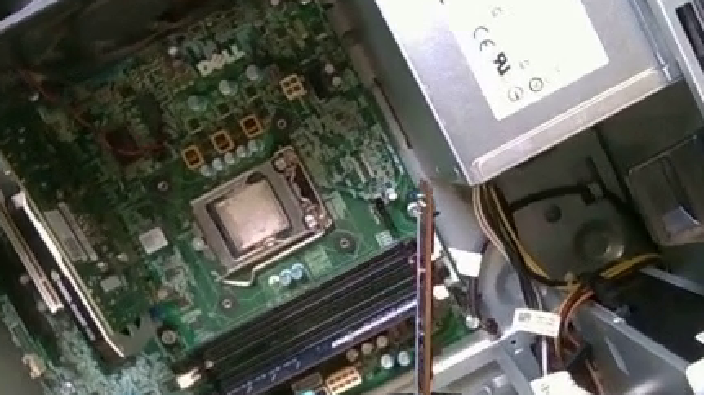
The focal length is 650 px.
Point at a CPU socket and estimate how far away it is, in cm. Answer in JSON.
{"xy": [267, 213], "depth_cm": 35.8}
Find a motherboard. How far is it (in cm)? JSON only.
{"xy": [183, 222], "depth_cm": 36.3}
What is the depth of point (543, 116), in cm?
21.8
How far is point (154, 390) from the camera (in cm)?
37.2
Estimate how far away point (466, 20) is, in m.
0.215
